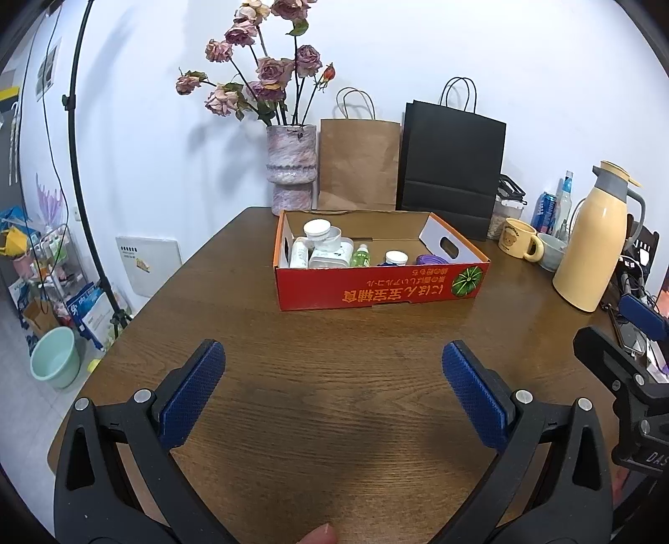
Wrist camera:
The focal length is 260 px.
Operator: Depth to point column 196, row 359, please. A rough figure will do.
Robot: Estimated at 0.08 m.
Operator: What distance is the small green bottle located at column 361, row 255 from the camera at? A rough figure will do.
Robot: That's 0.42 m.
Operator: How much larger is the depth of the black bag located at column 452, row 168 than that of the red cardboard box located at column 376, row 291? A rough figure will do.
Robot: The black bag located at column 452, row 168 is farther by 0.19 m.
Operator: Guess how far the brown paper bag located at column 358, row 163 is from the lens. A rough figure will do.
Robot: Depth: 0.60 m.
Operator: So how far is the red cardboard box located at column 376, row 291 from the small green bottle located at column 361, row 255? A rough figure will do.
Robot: roughly 0.09 m
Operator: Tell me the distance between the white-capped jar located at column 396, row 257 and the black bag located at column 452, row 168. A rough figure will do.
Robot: Looks like 0.29 m.
